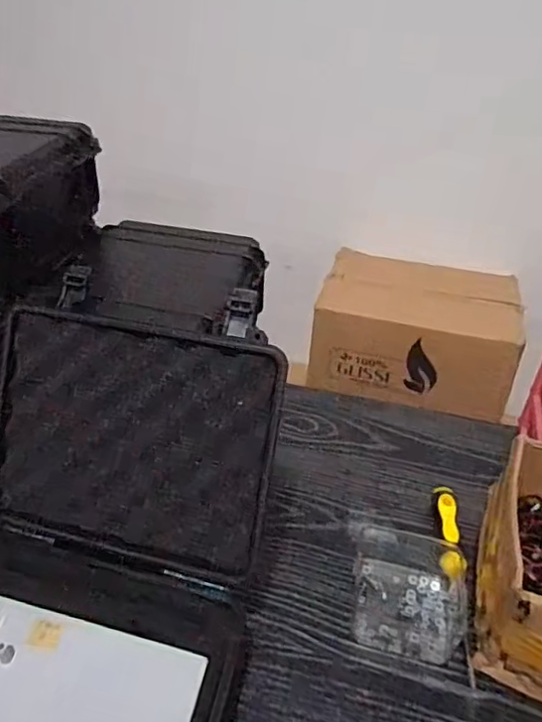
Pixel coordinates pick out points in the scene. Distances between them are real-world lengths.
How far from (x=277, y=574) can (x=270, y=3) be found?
73.0cm

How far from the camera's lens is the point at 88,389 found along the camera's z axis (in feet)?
1.789

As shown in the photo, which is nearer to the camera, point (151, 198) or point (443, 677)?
point (443, 677)

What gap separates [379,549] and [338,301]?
521mm

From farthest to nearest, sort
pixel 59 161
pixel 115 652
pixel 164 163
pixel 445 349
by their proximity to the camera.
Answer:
pixel 445 349, pixel 164 163, pixel 59 161, pixel 115 652

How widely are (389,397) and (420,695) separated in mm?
579

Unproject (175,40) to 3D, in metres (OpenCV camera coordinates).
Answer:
(-0.130, -0.430, 0.730)

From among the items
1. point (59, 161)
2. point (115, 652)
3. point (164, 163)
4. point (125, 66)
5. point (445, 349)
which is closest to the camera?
point (115, 652)

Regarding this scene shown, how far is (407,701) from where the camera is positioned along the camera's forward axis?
563 millimetres

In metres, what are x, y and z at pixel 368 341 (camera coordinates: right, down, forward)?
(0.172, -0.040, 1.073)

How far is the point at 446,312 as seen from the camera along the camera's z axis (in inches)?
42.07

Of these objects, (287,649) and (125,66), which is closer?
(287,649)

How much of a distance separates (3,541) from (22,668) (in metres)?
0.113

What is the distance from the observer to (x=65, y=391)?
1.794ft

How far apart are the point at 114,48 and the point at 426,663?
0.773m

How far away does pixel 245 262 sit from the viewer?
67.8 centimetres

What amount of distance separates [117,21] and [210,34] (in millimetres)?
135

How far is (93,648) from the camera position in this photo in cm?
54.6

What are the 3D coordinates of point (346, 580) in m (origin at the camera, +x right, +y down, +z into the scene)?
(0.076, 0.231, 0.641)

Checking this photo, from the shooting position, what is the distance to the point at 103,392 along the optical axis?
544mm

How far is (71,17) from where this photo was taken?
2.077ft

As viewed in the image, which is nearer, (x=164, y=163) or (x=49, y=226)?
(x=49, y=226)

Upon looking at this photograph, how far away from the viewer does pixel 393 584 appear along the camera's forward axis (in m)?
0.645
